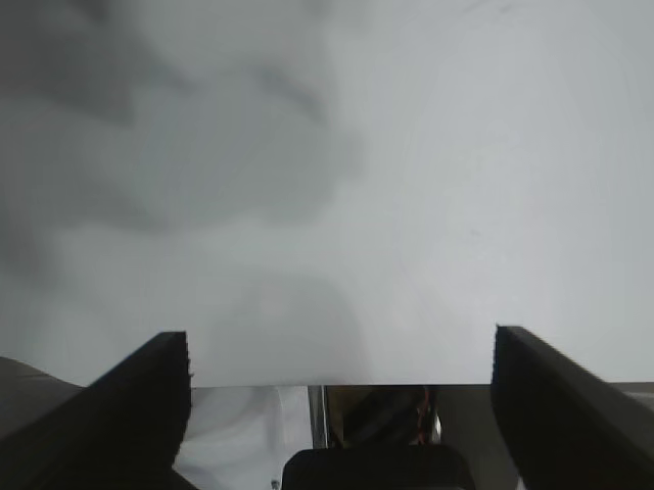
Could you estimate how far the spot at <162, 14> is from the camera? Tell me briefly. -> Roughly 21.0 cm.
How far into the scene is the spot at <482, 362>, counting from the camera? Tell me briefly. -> 27.7 cm.
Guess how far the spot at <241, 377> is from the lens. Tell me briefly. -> Close to 27.8 cm.
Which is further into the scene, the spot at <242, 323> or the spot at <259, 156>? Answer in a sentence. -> The spot at <242, 323> is the more distant one.
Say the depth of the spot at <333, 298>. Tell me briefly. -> 26.0 cm, roughly.
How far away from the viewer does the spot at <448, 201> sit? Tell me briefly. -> Approximately 24.3 cm.
